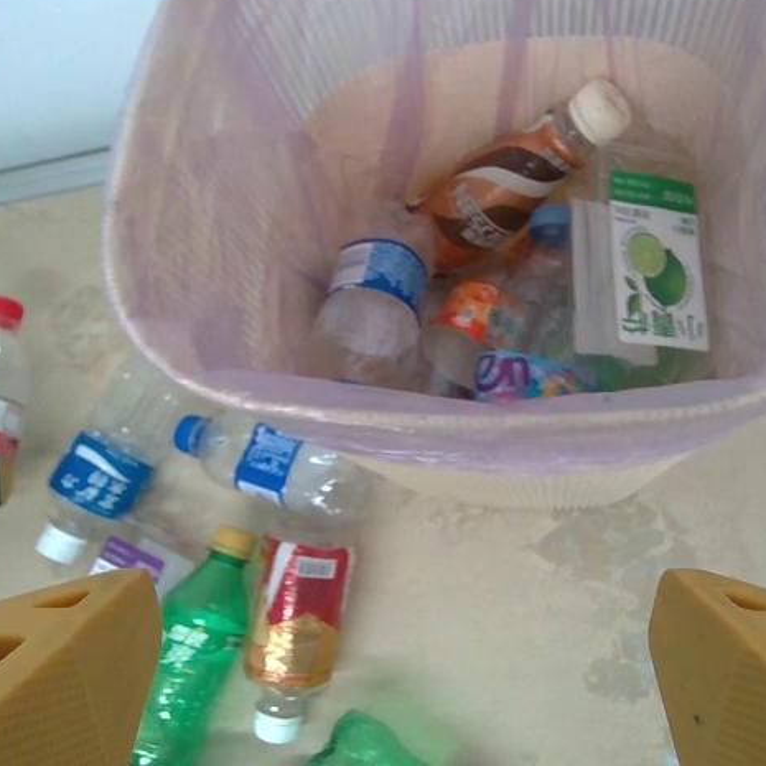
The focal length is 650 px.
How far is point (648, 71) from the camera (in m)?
0.33
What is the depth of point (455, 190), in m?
0.40
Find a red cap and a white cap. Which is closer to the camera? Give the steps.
Red cap: at (2, 308), depth ≈ 54.8 cm
White cap: at (598, 111), depth ≈ 34.0 cm
Depths: 34.0 < 54.8
Closer: white cap
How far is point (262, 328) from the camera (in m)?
0.31
